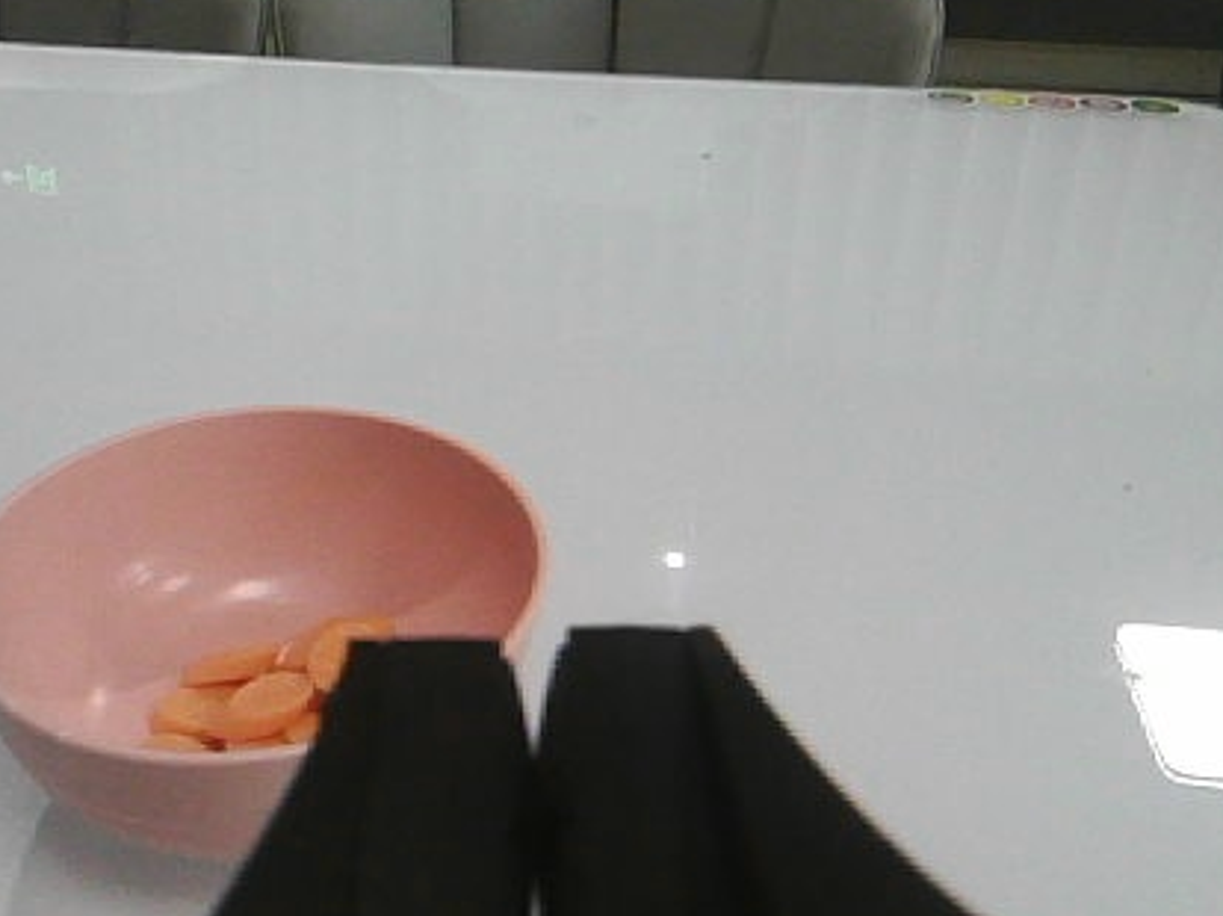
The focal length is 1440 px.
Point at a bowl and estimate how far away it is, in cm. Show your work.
Pixel: (196, 536)
Endpoints: (16, 753), (450, 440)
Apparent size = √((450 − 16)² + (753 − 440)²) = 535 px
True size ≈ 13.2 cm
Distance = focal length × true size / apparent size = 1440 × 13.2 / 535 = 35.5 cm
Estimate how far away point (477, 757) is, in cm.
9.7
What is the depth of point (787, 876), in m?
0.081
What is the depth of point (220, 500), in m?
0.391
